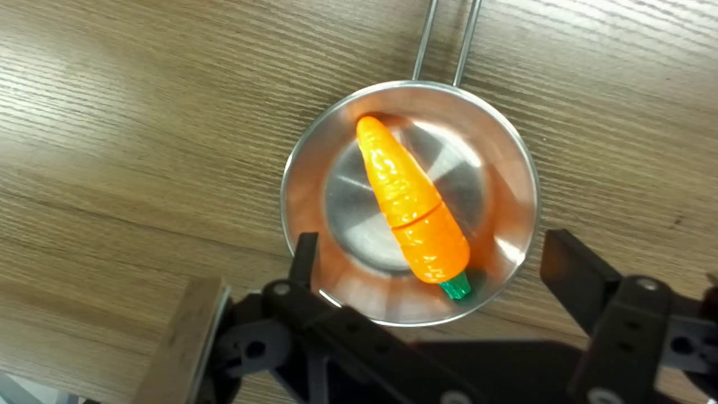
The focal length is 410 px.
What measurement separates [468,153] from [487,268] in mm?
67

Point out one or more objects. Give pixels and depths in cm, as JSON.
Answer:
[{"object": "carrot", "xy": [412, 205], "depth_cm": 21.3}, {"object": "pan", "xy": [508, 186], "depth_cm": 22.4}]

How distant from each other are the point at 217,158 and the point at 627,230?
249mm

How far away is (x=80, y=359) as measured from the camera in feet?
1.00

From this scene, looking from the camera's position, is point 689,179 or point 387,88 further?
point 689,179

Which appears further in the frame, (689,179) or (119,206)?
(119,206)

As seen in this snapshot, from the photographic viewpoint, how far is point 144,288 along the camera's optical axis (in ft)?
0.93

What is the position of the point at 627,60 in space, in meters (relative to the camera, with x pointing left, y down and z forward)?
(-0.144, -0.075, 0.219)

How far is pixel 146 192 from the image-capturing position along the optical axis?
0.862 ft

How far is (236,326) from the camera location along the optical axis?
107 millimetres

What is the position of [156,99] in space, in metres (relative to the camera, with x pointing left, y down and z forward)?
(0.120, -0.061, 0.245)

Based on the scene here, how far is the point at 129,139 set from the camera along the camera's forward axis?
0.25m

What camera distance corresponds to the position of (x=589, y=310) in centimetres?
13.1

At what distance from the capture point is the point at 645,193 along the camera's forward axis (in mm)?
238

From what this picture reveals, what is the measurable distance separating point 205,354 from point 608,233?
241 millimetres

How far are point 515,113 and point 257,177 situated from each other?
15.6 centimetres

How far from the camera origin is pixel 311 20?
0.22 meters

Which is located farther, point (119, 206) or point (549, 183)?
point (119, 206)
